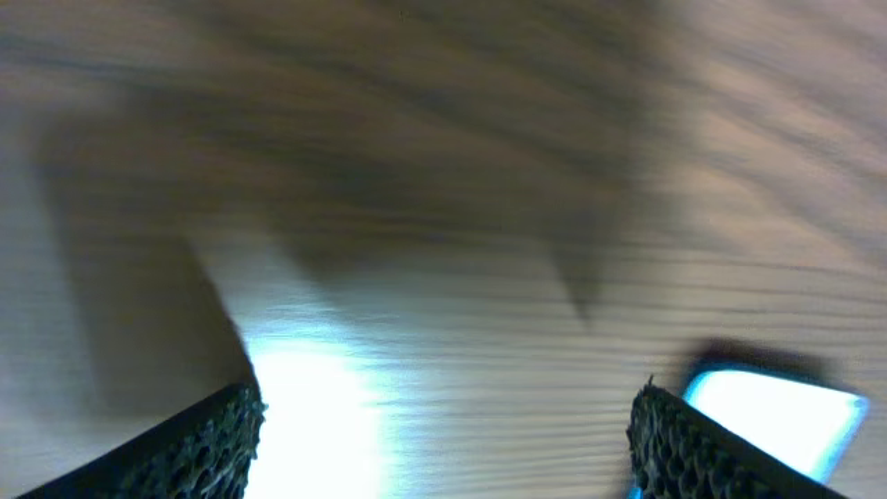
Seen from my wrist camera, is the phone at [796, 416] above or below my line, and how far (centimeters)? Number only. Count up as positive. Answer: -4.4
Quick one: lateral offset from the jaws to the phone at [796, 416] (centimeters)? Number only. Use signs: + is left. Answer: -11.8
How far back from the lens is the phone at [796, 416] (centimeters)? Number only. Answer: 14.9
